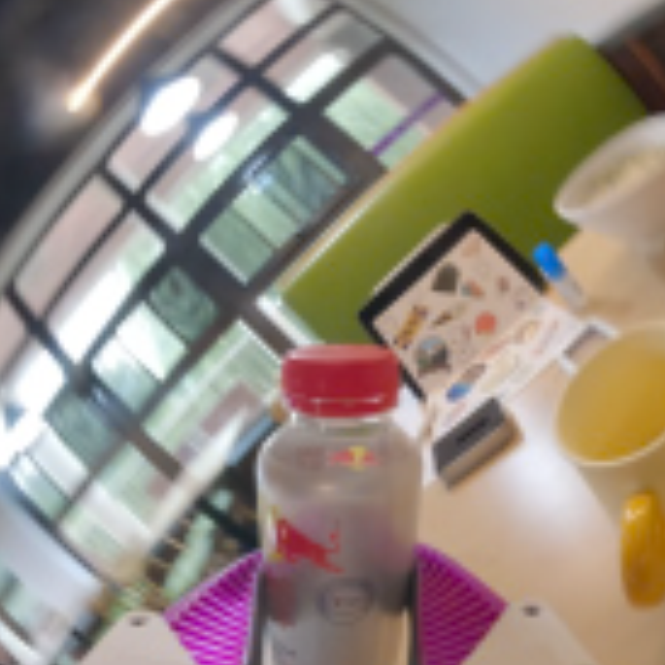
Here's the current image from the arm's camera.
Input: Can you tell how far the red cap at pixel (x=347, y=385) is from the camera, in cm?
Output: roughly 9.9 cm
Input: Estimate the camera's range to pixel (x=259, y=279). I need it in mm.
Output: roughly 2959 mm
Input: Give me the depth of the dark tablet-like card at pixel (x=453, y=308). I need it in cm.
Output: roughly 59.3 cm
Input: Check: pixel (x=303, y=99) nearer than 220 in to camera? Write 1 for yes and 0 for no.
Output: 1
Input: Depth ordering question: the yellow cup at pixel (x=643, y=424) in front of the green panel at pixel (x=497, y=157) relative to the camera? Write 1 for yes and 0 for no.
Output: 1
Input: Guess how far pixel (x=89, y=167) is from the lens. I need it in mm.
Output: roughly 2652 mm
